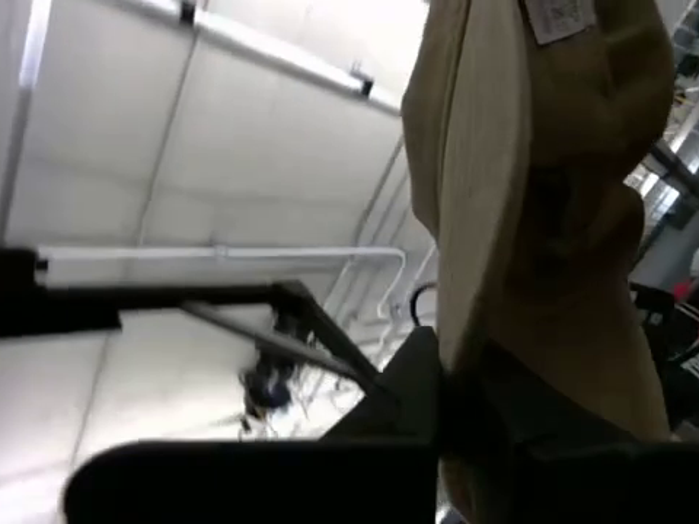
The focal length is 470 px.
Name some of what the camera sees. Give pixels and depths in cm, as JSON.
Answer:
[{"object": "tan hat", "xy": [540, 219], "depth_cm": 12.9}]

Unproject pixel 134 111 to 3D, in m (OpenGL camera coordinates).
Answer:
(-0.847, 0.599, -1.951)

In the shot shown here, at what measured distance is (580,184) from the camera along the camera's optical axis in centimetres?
12.7

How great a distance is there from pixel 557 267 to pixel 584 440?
82mm

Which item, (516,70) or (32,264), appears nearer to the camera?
(516,70)

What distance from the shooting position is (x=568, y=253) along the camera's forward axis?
12.8 centimetres

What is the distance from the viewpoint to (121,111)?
1.926 m

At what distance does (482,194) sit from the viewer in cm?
8.9

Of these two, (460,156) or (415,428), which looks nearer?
(415,428)

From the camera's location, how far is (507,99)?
84 millimetres

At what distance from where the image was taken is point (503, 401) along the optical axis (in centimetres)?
6.7

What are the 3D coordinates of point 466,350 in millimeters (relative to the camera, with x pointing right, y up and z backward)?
(22, -16, -85)

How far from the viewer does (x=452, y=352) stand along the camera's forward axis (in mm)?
85

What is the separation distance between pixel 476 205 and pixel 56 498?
3408 millimetres

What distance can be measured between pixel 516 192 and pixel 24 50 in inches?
80.21

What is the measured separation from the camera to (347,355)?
0.685 metres

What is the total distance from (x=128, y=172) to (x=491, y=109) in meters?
2.221

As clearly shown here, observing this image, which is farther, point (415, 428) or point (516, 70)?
point (516, 70)
